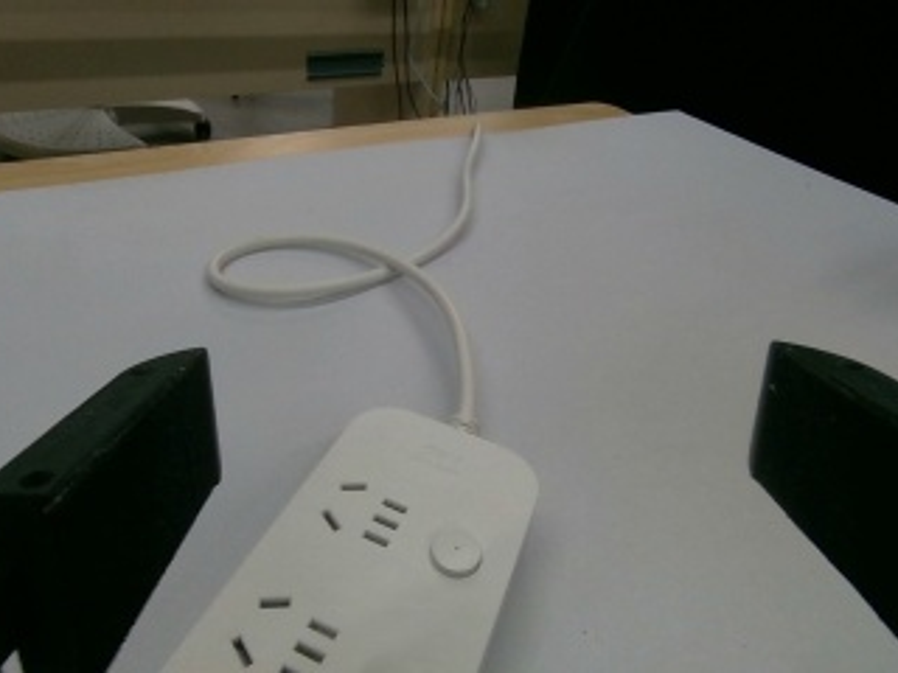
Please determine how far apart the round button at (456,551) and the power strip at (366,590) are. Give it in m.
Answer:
approximately 0.027 m
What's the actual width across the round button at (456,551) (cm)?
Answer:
approximately 1.4 cm
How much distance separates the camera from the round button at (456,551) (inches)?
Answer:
approximately 6.6 in
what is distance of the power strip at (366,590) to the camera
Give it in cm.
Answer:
approximately 15.9 cm
